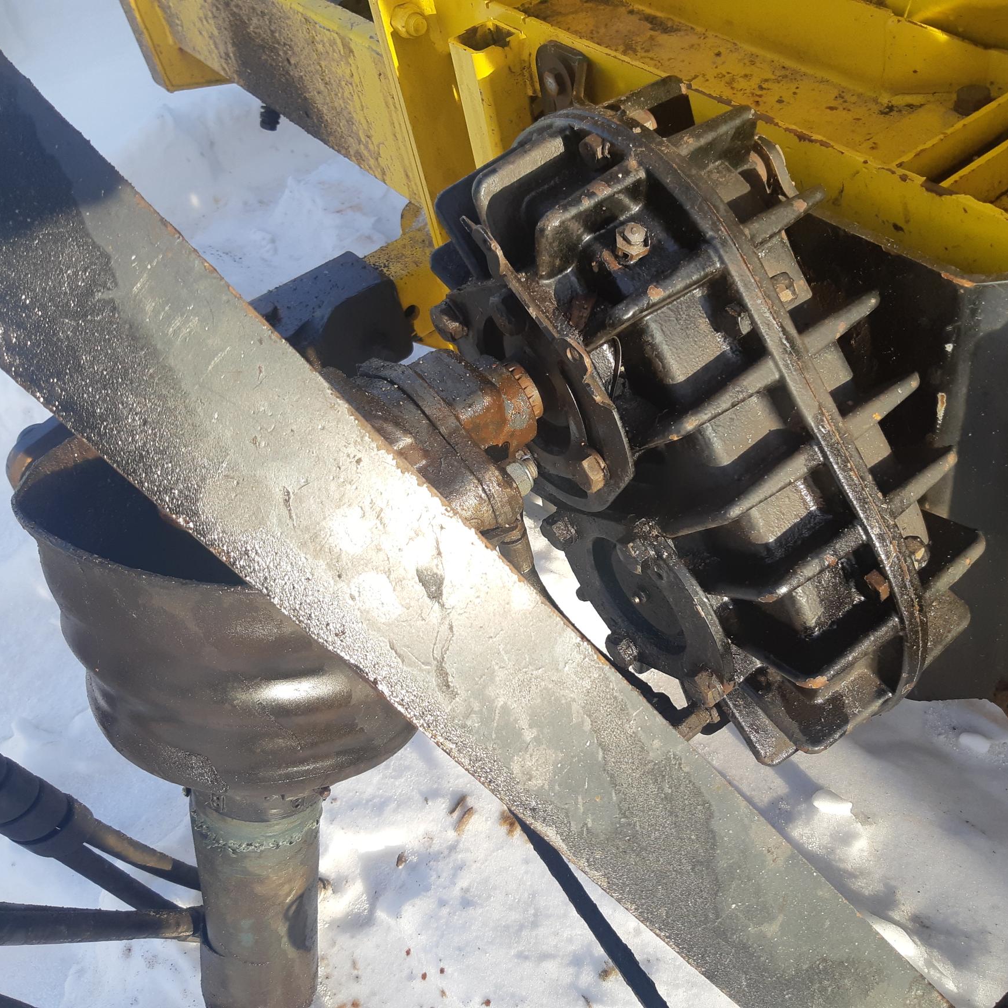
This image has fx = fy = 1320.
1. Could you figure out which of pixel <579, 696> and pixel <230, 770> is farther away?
It would be pixel <230, 770>.
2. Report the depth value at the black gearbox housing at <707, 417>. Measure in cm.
About 69 cm from the camera.
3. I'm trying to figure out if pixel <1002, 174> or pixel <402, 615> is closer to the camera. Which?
Pixel <402, 615> is closer to the camera.
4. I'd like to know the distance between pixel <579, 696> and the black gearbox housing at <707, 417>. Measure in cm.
The distance is about 16 cm.
